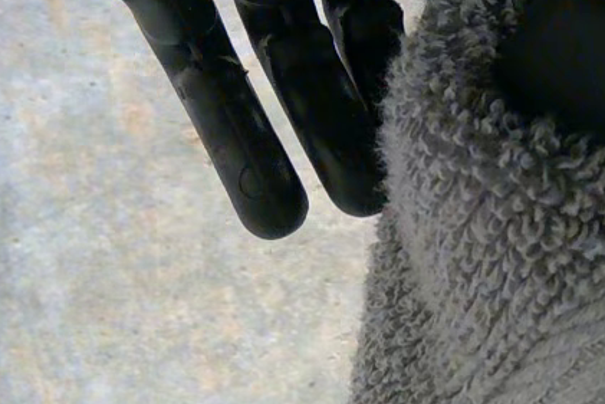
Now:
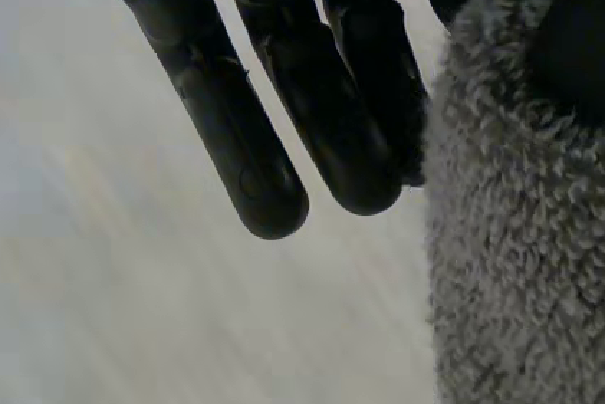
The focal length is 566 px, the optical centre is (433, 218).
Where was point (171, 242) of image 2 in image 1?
[191, 171]
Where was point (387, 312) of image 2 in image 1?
[366, 273]
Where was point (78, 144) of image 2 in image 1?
[131, 73]
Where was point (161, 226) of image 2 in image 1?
[186, 156]
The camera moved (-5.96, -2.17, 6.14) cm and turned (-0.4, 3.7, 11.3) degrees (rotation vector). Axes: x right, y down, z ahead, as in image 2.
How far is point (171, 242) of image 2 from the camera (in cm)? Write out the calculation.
In image 1: (191, 171)
Lens distortion: small
Corrected for the turn = (191, 171) rotated by (0.4, -3.7, -11.3) degrees = (141, 219)
Disparity in x = 141 - 171 = -30 px
Pixels from centre = 141 - 433 = -292 px
Depth = (focal length × move right - pixels from centre × move ahead) / disparity = (566 × (-5.96) - (-292) × 6.14) / (-30) = (-3373.36 - (-1792.88)) / (-30) = -1580.48 / (-30) = 52.7 cm
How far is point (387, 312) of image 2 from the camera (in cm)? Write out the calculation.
In image 1: (366, 273)
Lens distortion: small
Corrected for the turn = (366, 273) rotated by (0.4, -3.7, -11.3) degrees = (341, 285)
Disparity in x = 341 - 387 = -46 px
Pixels from centre = 341 - 433 = -92 px
Depth = (focal length × move right - pixels from centre × move ahead) / disparity = (566 × (-5.96) - (-92) × 6.14) / (-46) = (-3373.36 - (-564.88)) / (-46) = -2808.48 / (-46) = 61.1 cm
